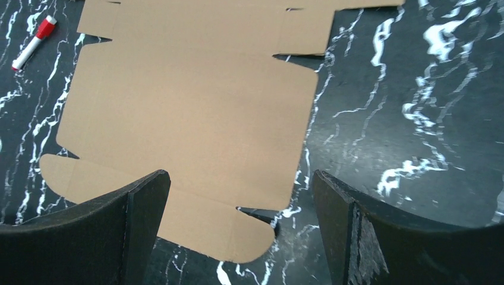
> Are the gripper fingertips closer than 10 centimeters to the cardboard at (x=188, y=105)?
No.
